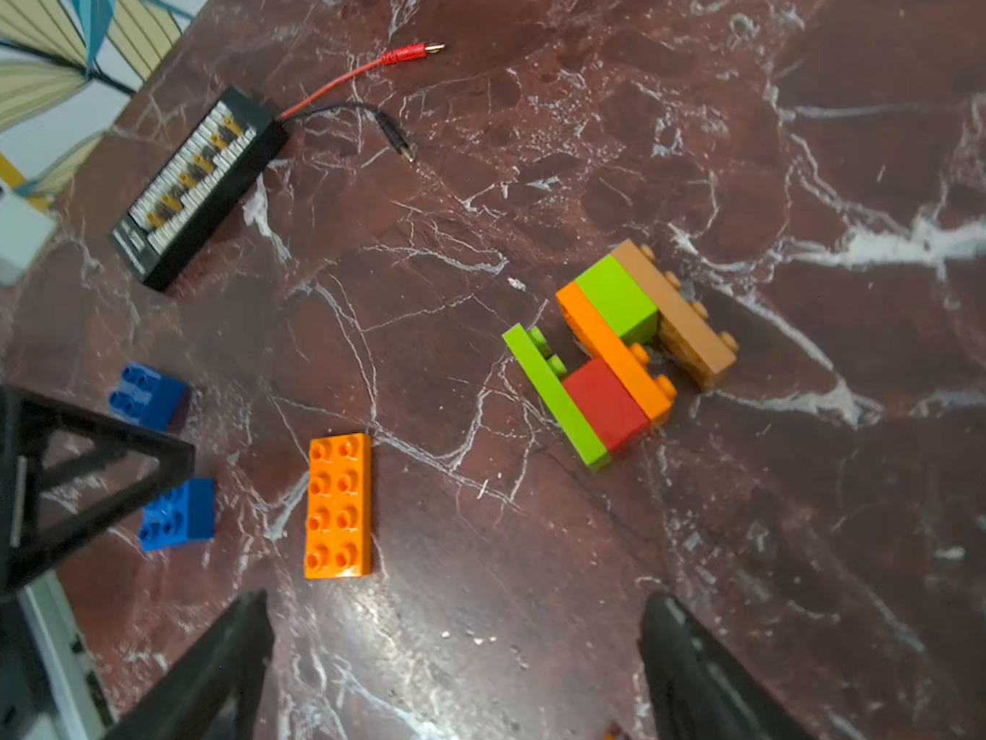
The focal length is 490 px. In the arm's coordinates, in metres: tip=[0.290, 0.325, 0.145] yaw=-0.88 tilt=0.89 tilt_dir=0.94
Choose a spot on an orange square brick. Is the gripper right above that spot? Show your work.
Orange square brick: at (339, 455)
Where the gripper would land: (542, 581)
Error right in the image ≈ -0.099 m
Error up in the image ≈ 0.053 m
Image right, in the arm's axes = (cos(yaw), sin(yaw)) = (cos(-0.88), sin(-0.88)) = (0.637, -0.771)
Image up, in the arm's axes = (-sin(yaw), cos(yaw)) = (0.771, 0.637)
Move = error right × image right + error up × image up = -0.099 × (0.637, -0.771) + 0.053 × (0.771, 0.637) = (-0.022, 0.110) m
Target = tip + move = (0.290, 0.325) + (-0.022, 0.110) = (0.268, 0.435) m
Length of the move = √((-0.022)² + 0.110²) = 0.112 m
Lined up (within 0.02 m)? 0.112 ≥ 0.02, so no
